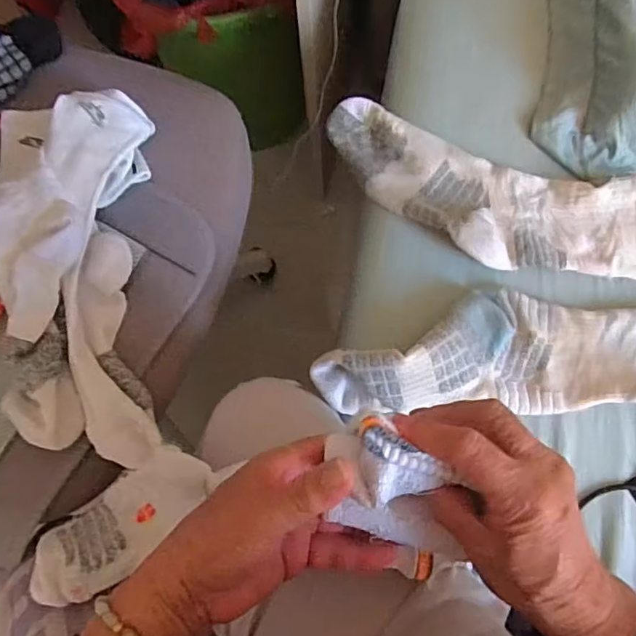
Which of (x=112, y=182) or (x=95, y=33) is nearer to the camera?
(x=112, y=182)

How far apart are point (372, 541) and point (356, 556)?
0.044 ft

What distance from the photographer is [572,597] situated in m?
0.269

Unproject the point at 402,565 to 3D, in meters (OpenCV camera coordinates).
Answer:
(0.057, 0.167, 0.370)

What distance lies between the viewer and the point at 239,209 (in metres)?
0.623

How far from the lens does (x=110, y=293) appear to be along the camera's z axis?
51.7cm

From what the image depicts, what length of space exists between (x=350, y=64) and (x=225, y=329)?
52.5cm

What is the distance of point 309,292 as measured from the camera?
109.6 centimetres

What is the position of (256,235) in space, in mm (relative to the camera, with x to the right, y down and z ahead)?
(-110, -150, 1037)

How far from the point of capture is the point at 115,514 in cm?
47.8

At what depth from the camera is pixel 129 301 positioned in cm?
53.7

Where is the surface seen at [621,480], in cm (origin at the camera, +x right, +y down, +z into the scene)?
(26.7, 14.3, 48.0)

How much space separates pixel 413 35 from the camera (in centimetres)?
68.1

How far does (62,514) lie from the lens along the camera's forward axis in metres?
0.492

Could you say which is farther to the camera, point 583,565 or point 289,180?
point 289,180

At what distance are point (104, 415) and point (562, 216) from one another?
0.467 metres

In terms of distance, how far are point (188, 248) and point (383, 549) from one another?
35.5 cm

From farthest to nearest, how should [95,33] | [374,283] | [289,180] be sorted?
[95,33] → [289,180] → [374,283]

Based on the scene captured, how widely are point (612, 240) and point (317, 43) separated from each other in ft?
1.599

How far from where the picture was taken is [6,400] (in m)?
0.483

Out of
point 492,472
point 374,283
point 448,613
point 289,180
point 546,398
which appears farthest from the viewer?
point 289,180

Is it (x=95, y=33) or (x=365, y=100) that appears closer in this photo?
(x=365, y=100)

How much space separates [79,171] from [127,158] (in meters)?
0.049
